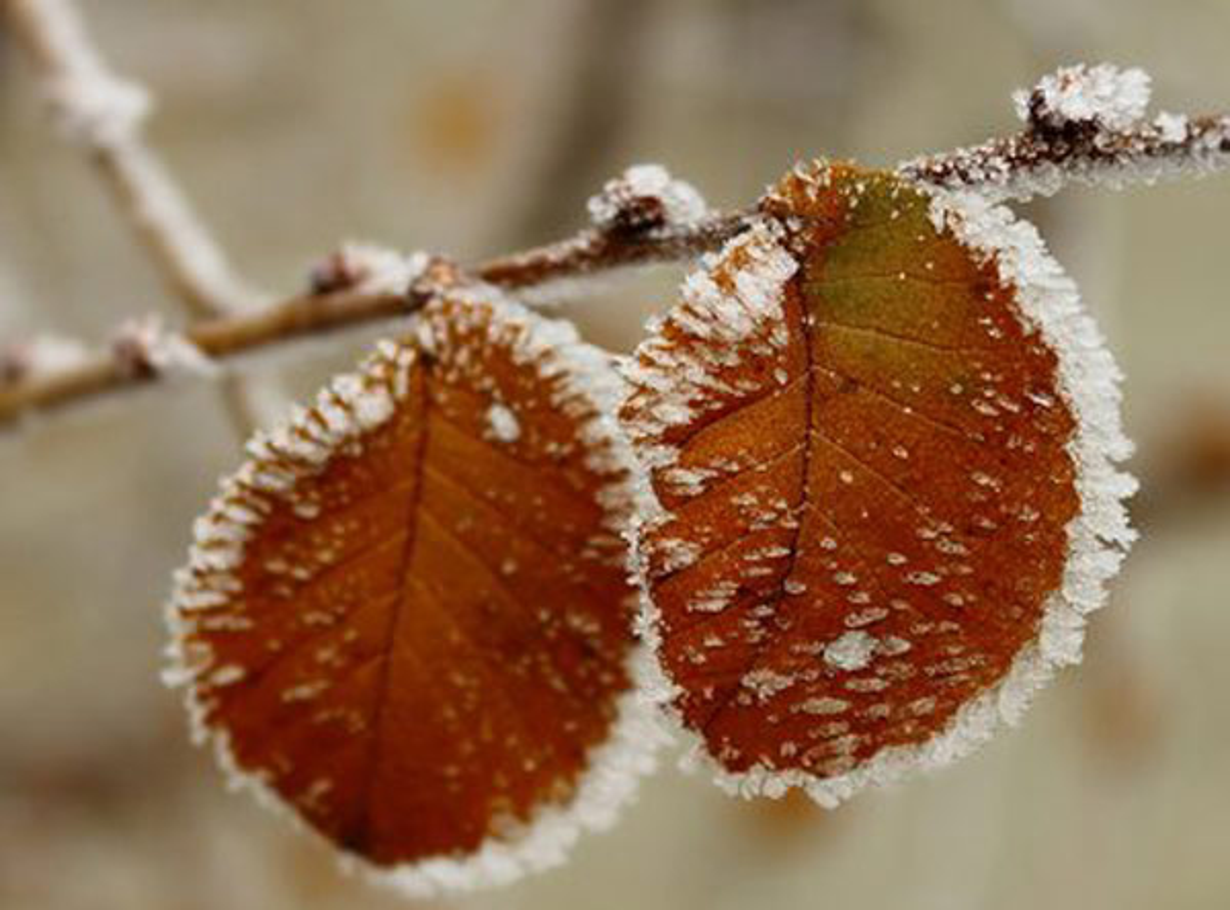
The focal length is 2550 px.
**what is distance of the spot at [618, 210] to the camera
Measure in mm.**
143 mm

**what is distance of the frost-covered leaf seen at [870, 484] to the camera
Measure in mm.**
133 mm

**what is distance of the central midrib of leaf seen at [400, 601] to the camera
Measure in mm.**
156 mm

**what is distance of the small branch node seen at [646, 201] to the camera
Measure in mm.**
143 mm

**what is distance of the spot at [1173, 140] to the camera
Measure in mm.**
126 mm

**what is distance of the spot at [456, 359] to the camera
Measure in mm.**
148 mm

